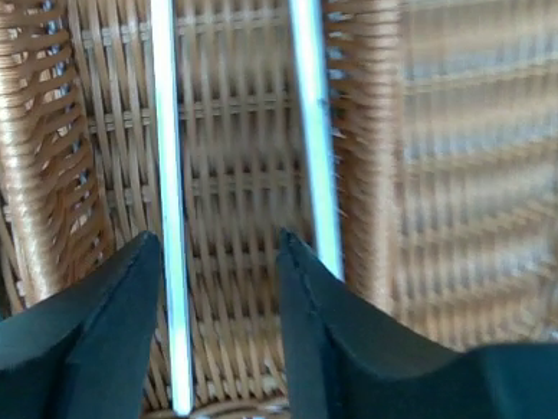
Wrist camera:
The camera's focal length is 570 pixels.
Operator: Would you say point column 239, row 399 lies more than 50 cm from where the camera is?
1) No 2) Yes
Robot: 1
Operator: Is point column 92, row 396 nearer the camera than point column 499, row 169 is?
1) No 2) Yes
Robot: 2
Operator: Check if point column 338, row 274 is closer to camera than point column 204, row 298.
1) Yes 2) No
Robot: 1
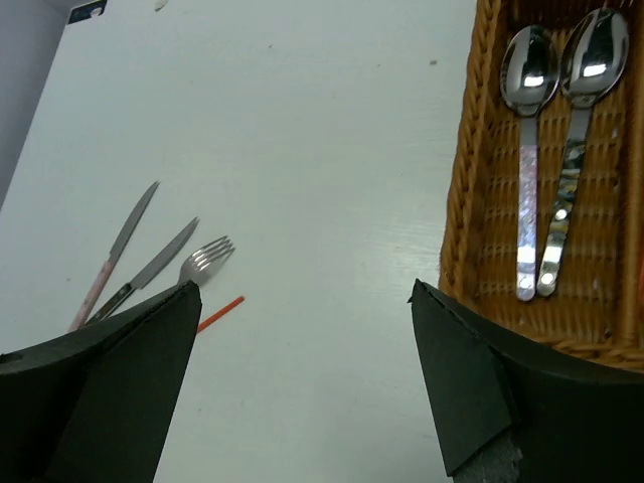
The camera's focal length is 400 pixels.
Operator: Would you say point column 72, row 153 lies more than 90 cm from where the camera is?
1) Yes 2) No
Robot: 2
Operator: Is point column 166, row 164 nearer the camera than point column 508, row 340 is?
1) No 2) Yes
Robot: 1
Operator: Check if point column 537, row 264 is closer to camera than point column 148, row 238.
1) Yes 2) No
Robot: 1
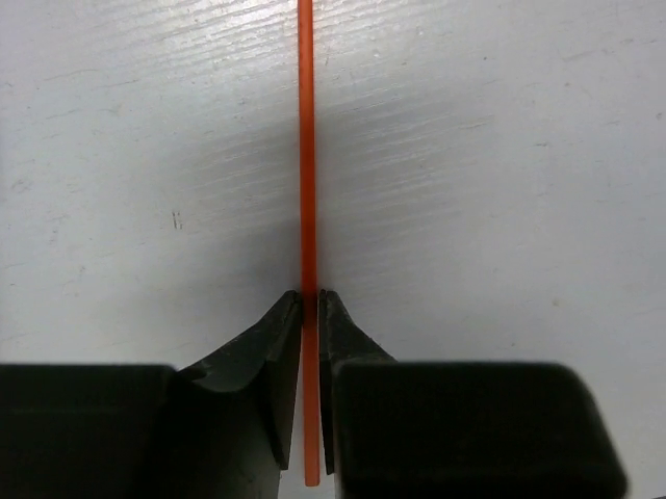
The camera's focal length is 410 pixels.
Operator: Would you say point column 431, row 216 lies more than 10 cm from where the camera is?
1) No 2) Yes
Robot: 2
Operator: Is point column 463, row 247 nearer the camera than point column 240, row 437 is?
1) No 2) Yes
Robot: 1
Operator: Check if point column 50, row 295 is closer to camera than point column 359, row 350.
1) Yes 2) No
Robot: 2
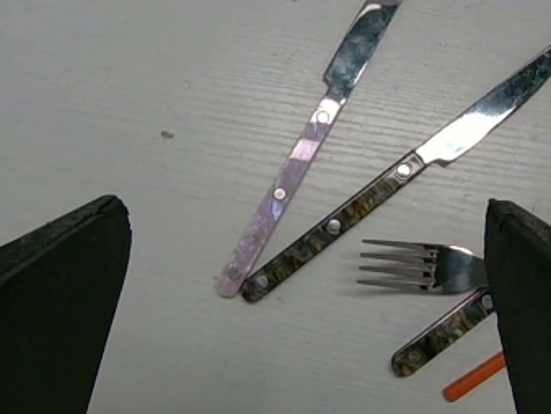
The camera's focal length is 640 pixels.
Operator: Would you say point column 74, row 255 lies more than 9.4 cm from where the camera is?
1) No 2) Yes
Robot: 2
Operator: Is point column 352, row 253 nearer the camera than point column 39, row 251 is?
1) No 2) Yes
Robot: 1
